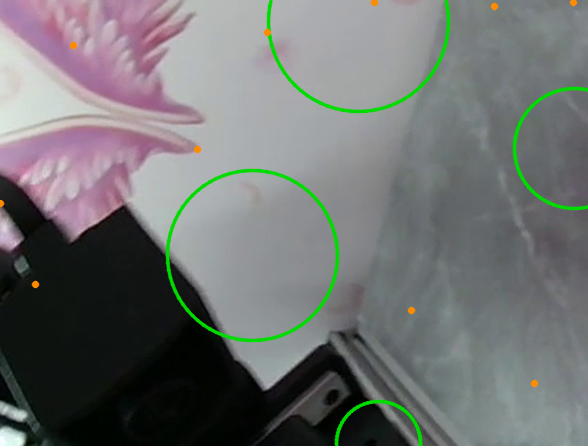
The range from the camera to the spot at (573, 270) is 38.2 cm.
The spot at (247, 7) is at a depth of 68.2 cm.
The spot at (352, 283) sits 78.4 cm from the camera.
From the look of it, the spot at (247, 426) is 16.9 cm from the camera.
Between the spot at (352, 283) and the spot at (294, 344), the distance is 11.3 cm.
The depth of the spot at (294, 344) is 79.2 cm.
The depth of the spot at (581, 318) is 36.4 cm.
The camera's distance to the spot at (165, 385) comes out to 11.5 cm.
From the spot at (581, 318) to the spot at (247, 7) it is 51.5 cm.
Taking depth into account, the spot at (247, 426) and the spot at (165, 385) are 6.1 cm apart.
